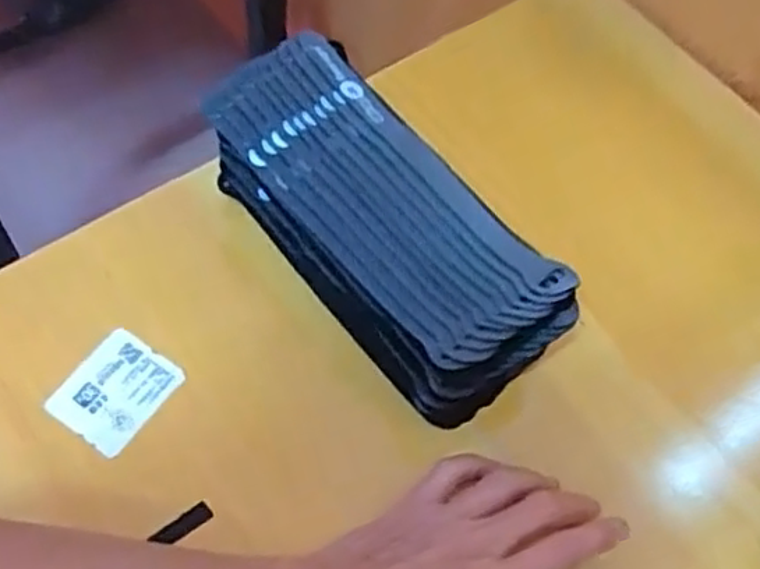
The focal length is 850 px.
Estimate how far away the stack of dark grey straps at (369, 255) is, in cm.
44.5
